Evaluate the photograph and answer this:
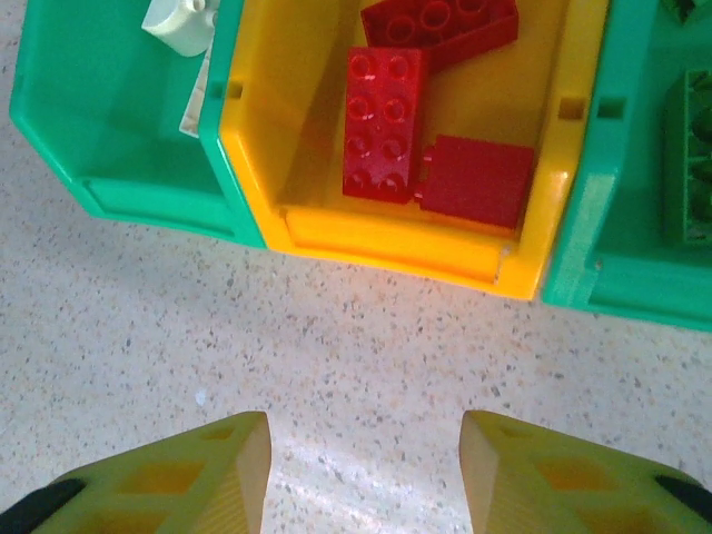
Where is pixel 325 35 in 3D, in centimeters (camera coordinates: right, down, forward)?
(-1.5, -10.7, 19.6)

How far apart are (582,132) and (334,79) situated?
0.128 meters

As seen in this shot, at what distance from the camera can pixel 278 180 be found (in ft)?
0.603

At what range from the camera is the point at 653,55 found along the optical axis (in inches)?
7.09

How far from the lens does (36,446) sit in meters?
0.301

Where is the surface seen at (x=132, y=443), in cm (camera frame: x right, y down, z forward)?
(-14.2, 10.8, 27.2)

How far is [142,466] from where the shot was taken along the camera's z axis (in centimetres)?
6.9

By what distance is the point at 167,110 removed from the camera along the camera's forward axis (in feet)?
0.863

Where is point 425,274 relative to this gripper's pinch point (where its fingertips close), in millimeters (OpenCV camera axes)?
(27, -33, 88)

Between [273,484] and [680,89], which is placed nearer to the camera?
[680,89]

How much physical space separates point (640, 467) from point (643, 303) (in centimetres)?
10.3

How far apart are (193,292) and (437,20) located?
19.5 cm

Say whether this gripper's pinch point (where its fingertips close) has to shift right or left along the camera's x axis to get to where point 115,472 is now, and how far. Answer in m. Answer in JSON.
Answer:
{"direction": "left", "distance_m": 0.038}

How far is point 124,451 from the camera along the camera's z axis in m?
0.274

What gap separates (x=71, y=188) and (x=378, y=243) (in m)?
0.173

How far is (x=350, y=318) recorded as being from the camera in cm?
22.6

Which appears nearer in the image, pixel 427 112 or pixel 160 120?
pixel 427 112

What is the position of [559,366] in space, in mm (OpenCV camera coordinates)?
(90, 42, 193)

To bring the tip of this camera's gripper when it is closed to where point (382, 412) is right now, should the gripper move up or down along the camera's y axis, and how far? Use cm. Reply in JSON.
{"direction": "down", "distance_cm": 3.6}

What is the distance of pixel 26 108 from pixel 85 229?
108 mm

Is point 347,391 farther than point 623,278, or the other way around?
point 347,391

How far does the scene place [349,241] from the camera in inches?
7.24

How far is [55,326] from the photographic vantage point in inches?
11.74

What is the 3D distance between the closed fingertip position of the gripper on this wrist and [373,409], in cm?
13.3

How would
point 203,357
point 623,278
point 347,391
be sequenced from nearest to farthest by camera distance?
point 623,278
point 347,391
point 203,357

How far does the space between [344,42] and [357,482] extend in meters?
0.220

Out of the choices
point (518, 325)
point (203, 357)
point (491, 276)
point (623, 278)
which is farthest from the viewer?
point (203, 357)
